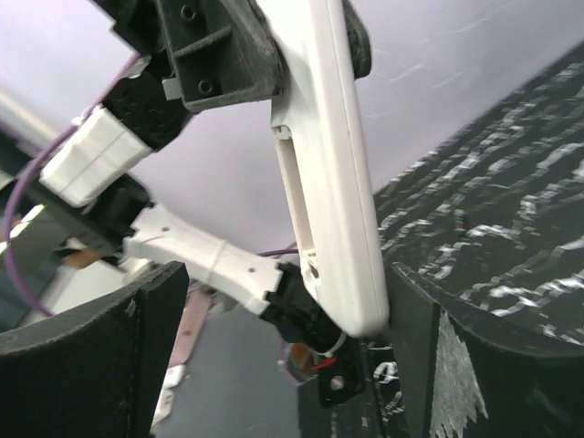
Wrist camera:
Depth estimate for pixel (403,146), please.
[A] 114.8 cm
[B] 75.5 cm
[B] 75.5 cm
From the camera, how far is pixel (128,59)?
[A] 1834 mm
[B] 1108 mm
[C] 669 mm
[C] 669 mm
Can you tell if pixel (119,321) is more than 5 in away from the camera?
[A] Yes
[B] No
[B] No
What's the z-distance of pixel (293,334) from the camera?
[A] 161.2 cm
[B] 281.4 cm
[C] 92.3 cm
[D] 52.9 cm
[D] 52.9 cm
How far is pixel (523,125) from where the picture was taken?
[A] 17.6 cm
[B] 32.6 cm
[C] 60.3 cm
[C] 60.3 cm
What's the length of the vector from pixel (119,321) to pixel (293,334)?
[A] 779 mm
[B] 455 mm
[B] 455 mm
